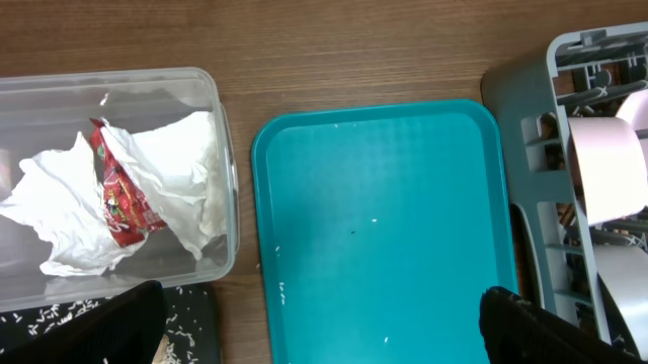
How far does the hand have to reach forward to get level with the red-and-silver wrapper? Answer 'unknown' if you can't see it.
0.216m
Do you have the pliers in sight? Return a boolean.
False
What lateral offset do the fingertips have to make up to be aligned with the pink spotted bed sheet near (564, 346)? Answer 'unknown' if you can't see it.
unknown
